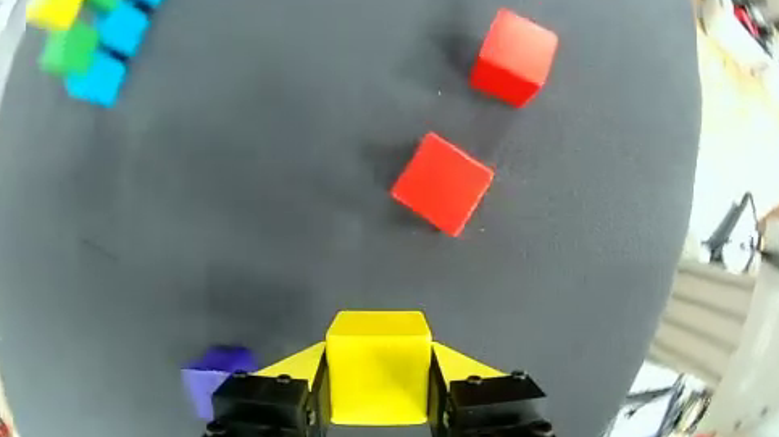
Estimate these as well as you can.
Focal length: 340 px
Question: In a camera coordinate system whose z axis points into the scene, would the purple cube @ [205, 373] sit at a lower z than the yellow cube @ [378, 349]?
Answer: no

Question: To set a cup down right next to the purple cube @ [205, 373], which side of the image should it go on, left or right?
Answer: left

Question: After mirroring the image left-to-right, would the purple cube @ [205, 373] sit to the right or left of the red cube @ [442, 186]?
Answer: right

Question: Would it be correct to say the yellow cube @ [378, 349] sits farther from the lens than the purple cube @ [205, 373]?
Answer: no

